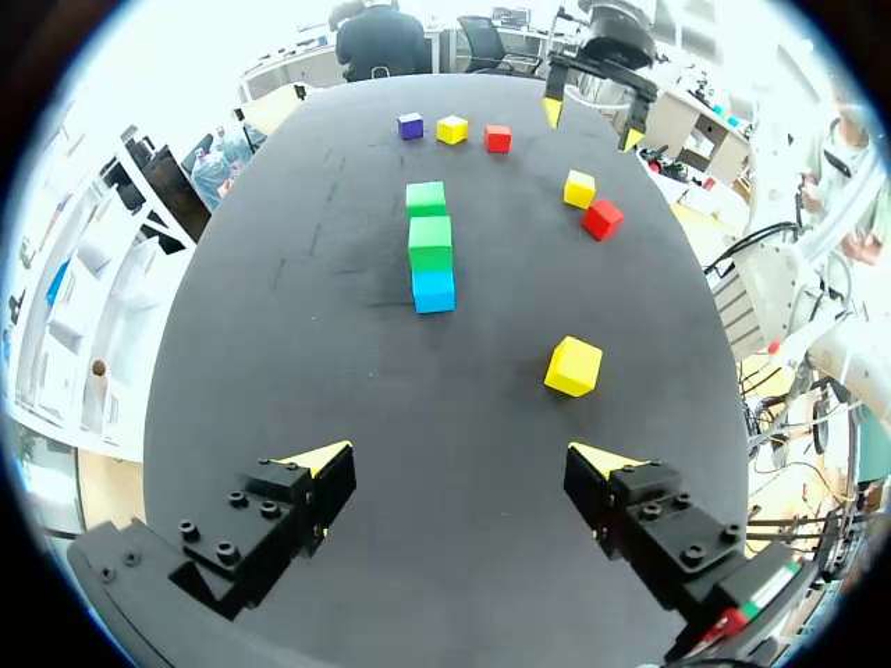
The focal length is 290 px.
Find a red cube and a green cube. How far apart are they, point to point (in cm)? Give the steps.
Red cube: at (604, 219), depth ≈ 25.1 cm
Green cube: at (428, 233), depth ≈ 19.6 cm
Difference in the image plane ≈ 17.5 cm
Depth difference = 25.1 - 19.6 = 5.5 cm
Straight-line distance = √(difference in the image plane² + depth difference²) = √(17.5² + 5.5²) = 18.3 cm
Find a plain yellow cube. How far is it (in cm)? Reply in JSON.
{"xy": [453, 128], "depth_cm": 31.3}
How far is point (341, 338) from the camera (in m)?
0.23
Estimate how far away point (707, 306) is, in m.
0.25
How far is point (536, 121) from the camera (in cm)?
38.6
